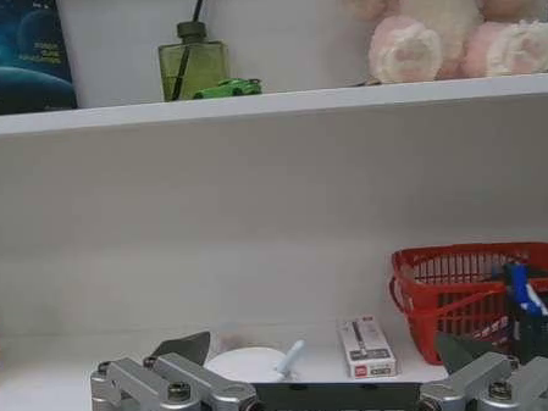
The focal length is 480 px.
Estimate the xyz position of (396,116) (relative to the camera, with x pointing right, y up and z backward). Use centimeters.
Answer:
(17.8, 12.9, -69.8)

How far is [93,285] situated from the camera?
792 millimetres

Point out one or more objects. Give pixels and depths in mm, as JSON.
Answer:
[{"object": "tiny green toy car", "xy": [226, 85], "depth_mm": 538}]

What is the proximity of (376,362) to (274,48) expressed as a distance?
1.497ft

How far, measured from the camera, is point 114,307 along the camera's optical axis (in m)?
0.795

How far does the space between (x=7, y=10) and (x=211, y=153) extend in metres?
0.316

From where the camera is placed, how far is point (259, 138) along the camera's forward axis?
2.376 ft

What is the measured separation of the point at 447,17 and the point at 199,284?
51.8cm

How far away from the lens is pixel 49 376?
2.187 feet

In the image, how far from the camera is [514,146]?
0.692m

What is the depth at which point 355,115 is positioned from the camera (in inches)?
27.20

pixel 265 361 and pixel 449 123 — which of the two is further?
pixel 449 123

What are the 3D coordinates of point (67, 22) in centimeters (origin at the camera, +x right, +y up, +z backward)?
(-29.8, 26.4, -72.3)

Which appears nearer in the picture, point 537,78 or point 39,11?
point 537,78

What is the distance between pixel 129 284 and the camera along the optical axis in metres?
0.785

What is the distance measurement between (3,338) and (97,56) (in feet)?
1.595

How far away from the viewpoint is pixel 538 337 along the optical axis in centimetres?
46.2

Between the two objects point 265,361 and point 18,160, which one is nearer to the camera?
point 265,361
